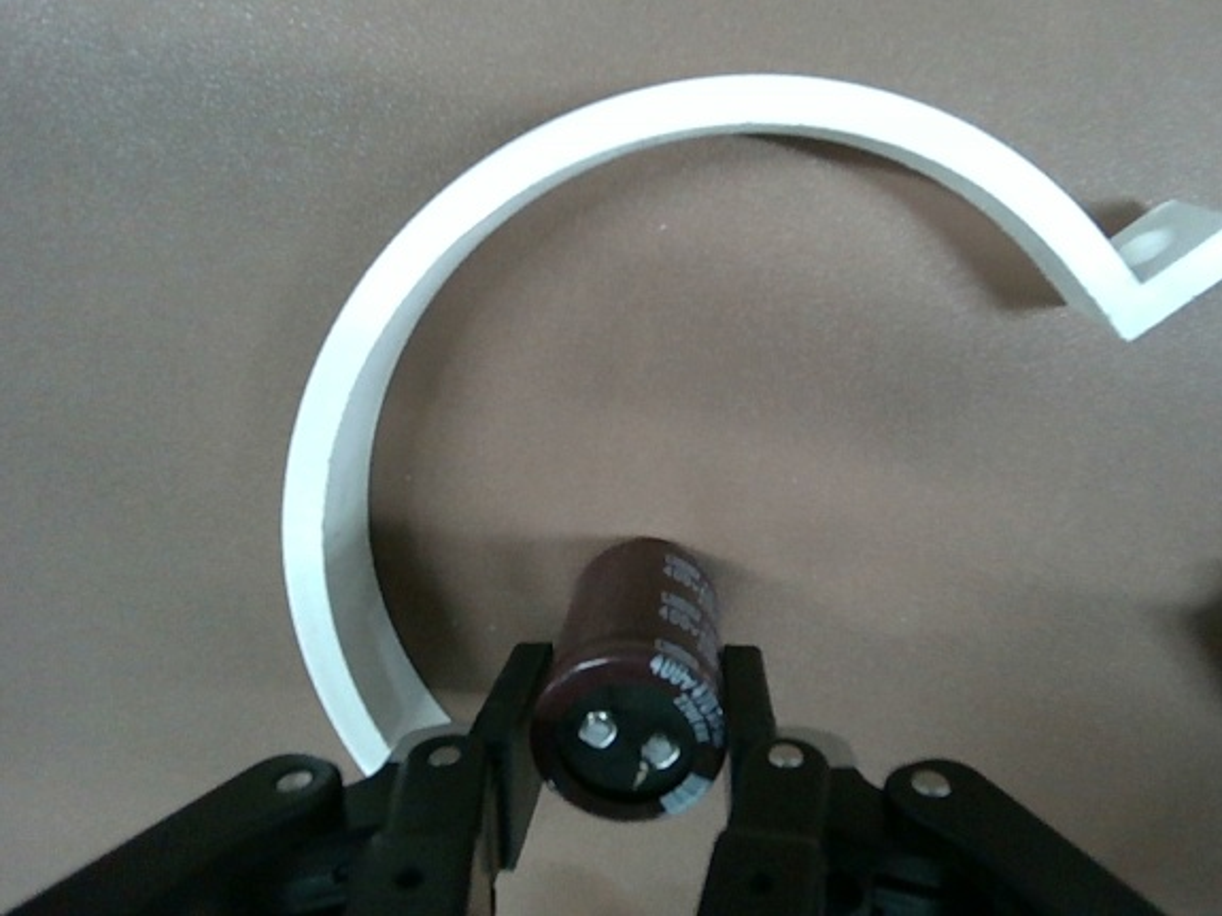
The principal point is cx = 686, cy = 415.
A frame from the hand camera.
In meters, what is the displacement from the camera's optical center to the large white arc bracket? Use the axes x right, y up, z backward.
0.070, 0.021, -0.129
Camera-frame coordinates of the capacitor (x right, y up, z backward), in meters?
-0.009, -0.049, -0.129
